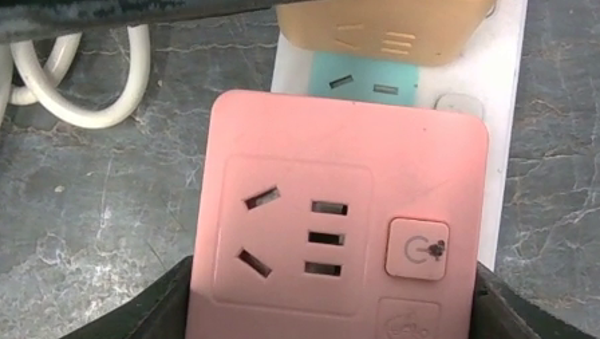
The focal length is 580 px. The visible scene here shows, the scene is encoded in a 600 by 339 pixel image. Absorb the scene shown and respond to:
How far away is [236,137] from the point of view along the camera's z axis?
0.122m

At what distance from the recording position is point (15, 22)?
0.085 meters

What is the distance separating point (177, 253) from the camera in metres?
0.211

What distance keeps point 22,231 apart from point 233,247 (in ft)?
0.421

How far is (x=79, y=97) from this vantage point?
219mm

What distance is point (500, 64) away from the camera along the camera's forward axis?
7.19 inches

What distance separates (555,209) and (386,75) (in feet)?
0.275

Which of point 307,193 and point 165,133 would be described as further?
point 165,133

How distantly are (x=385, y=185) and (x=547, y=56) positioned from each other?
0.421ft

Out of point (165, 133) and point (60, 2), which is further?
point (165, 133)

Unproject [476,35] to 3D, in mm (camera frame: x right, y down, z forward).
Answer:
(56, -42, 182)

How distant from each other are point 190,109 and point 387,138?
11.4 centimetres

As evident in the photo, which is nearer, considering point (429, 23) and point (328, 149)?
point (328, 149)

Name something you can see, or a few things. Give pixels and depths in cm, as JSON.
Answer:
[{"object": "pink cube plug", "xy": [335, 241], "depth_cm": 12.0}]

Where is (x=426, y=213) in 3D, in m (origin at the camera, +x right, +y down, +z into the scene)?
(0.026, 0.009, 0.118)

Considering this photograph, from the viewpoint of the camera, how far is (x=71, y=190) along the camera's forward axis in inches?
8.49

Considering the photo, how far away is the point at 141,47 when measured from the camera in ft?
0.686

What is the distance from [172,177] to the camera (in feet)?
0.703
